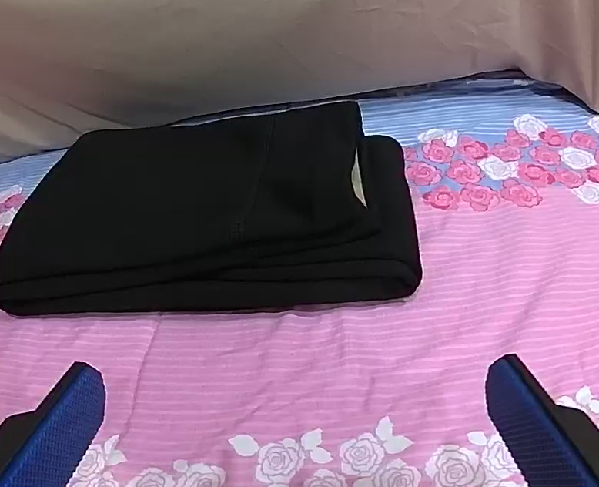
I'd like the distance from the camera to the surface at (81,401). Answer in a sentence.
The camera is 10.0 centimeters from the surface at (81,401).

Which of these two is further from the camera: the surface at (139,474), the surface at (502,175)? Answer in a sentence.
My answer is the surface at (502,175).

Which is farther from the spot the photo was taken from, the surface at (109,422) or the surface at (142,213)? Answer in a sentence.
That would be the surface at (142,213).

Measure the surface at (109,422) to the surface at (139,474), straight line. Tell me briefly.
About 4.0 centimeters.

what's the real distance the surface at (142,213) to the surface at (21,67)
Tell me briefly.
Around 25.8 centimeters, point to point.

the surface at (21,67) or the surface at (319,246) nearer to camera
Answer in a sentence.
The surface at (319,246) sits closer.

